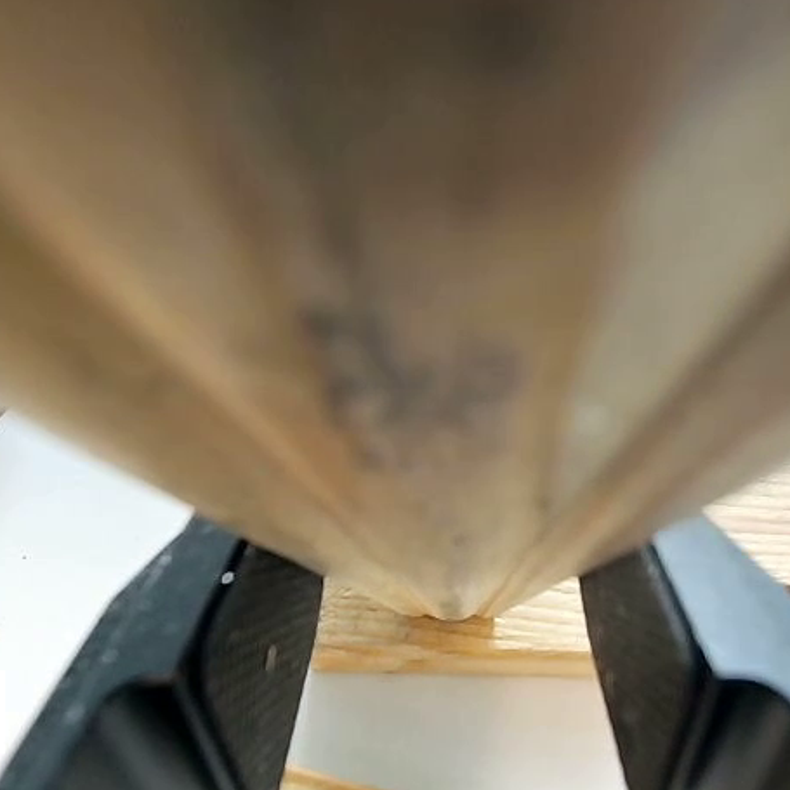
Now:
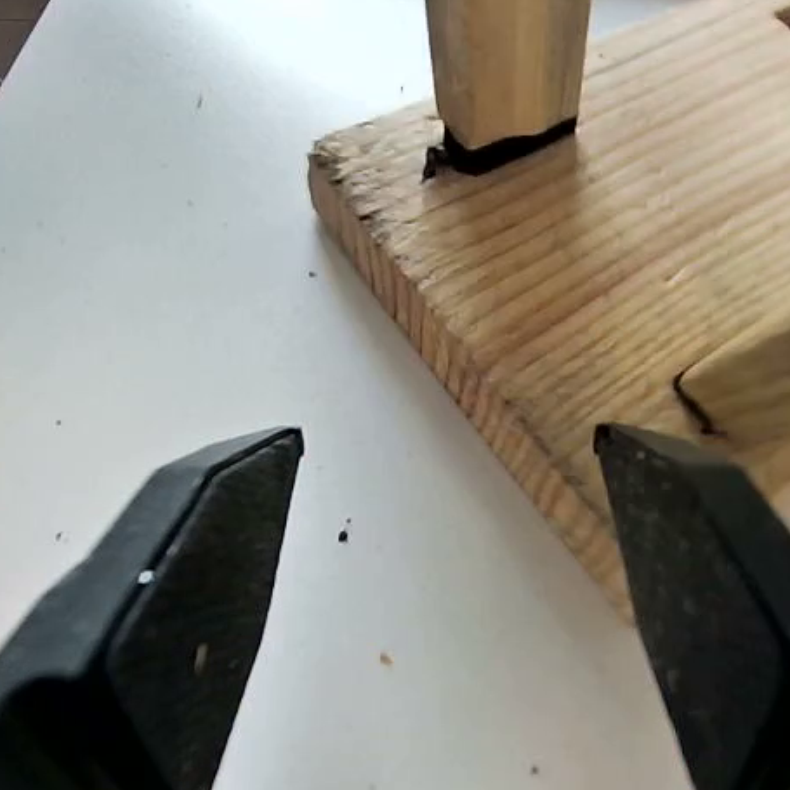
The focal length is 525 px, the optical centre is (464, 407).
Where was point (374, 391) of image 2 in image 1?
hidden
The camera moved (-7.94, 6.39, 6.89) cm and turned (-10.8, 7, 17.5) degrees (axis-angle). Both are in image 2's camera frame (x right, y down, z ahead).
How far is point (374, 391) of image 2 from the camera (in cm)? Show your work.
In image 1: hidden, so can't triangulate
Estimated depth ≈ 13.4 cm
